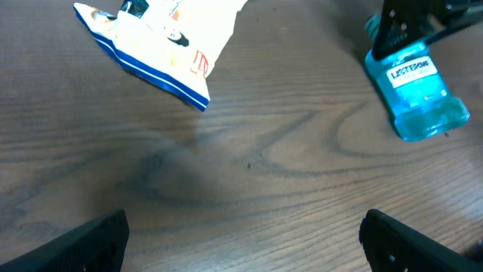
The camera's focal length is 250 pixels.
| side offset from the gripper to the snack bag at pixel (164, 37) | 2.6 inches left |
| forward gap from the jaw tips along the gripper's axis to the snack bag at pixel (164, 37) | 5.9 inches |
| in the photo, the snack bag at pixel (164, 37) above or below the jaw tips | above |
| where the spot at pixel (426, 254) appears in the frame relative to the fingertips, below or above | below |
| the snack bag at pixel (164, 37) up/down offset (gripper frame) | 2.2 inches up |
